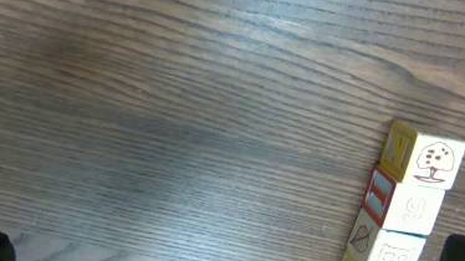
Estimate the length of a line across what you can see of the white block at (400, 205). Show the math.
Physical size: about 2.8 cm
Edge pixels: (391, 230), (408, 186)
Size in the image = sqrt((408 - 391)^2 + (230 - 186)^2) = 47 px
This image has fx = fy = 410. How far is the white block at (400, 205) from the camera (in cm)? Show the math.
Distance from the camera = focal length * physical size / size in the image = 410 * 2.8 / 47 = 24.4 cm
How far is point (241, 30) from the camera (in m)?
0.23
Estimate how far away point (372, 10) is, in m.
0.23
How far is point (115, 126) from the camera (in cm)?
23.6
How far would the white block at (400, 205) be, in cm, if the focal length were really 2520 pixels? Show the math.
Distance from the camera = focal length * physical size / size in the image = 2520 * 2.8 / 47 = 150.1 cm
